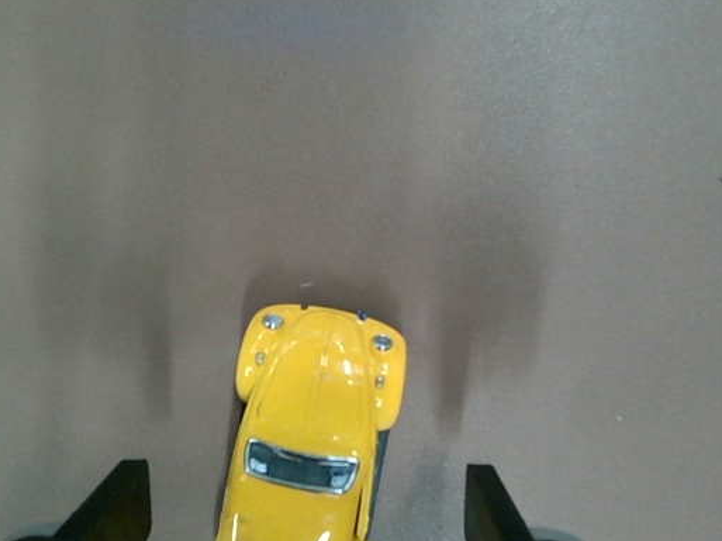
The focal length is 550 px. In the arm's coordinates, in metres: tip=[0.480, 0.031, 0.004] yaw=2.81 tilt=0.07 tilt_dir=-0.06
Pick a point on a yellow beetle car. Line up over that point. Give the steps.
Yellow beetle car: at (307, 471)
Where the gripper would land: (312, 475)
Offset right in the image ≈ 0.001 m
Offset up in the image ≈ 0.012 m
Image right, in the arm's axes = (cos(yaw), sin(yaw)) = (cos(2.81), sin(2.81)) = (-0.946, 0.326)
Image up, in the arm's axes = (-sin(yaw), cos(yaw)) = (-0.326, -0.946)
Move = offset right · image right + offset up · image up = 0.001 · (-0.946, 0.326) + 0.012 · (-0.326, -0.946) = (-0.005, -0.011) m
New position = tip + move = (0.480, 0.031) + (-0.005, -0.011) = (0.475, 0.020) m
Distance to move = √((-0.005)² + (-0.011)²) = 0.012 m
Lined up before the move (within 0.02 m)? 0.012 < 0.02, so yes
